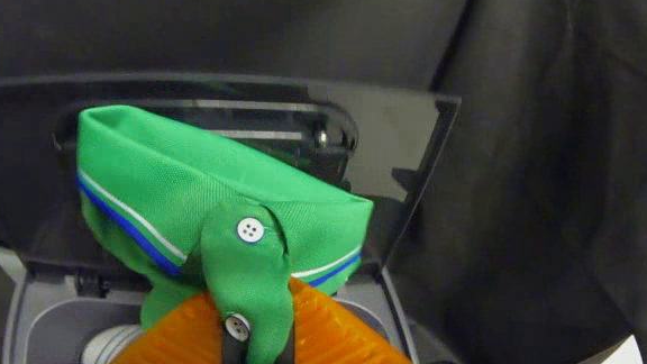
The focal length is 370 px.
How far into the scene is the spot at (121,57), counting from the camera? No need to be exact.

55 cm

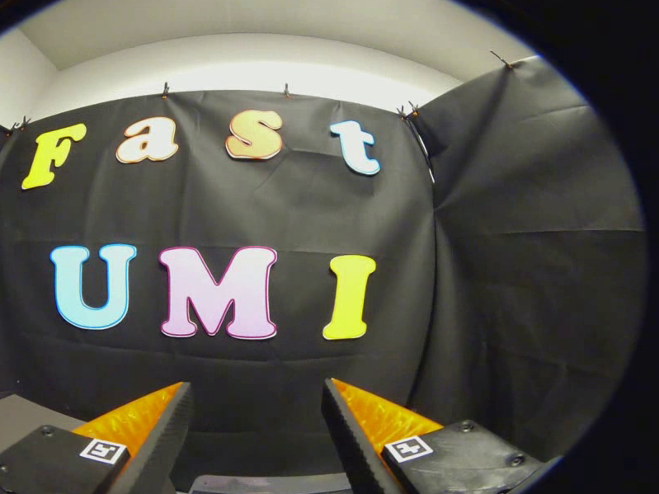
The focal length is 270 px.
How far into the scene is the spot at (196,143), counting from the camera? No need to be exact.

78 cm

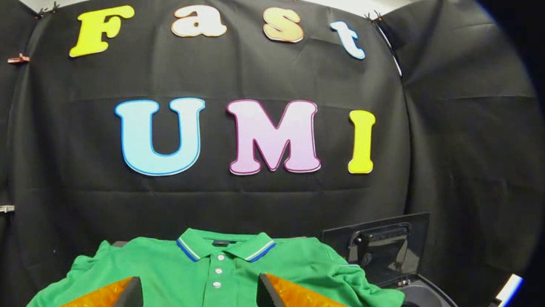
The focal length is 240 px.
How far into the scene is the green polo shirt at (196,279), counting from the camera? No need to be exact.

23 cm

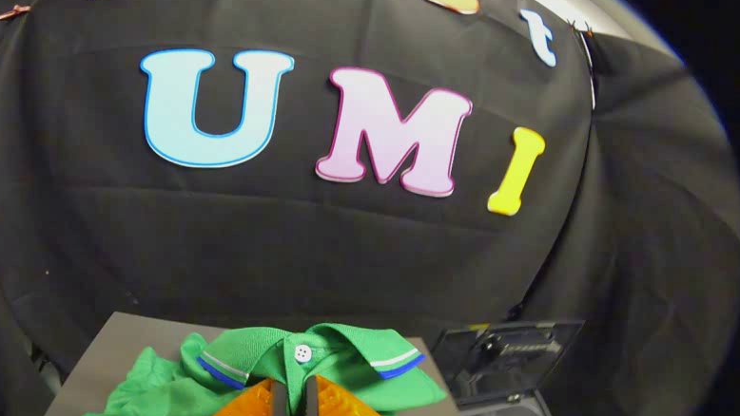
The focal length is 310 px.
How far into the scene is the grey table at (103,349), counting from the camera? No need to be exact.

19 cm

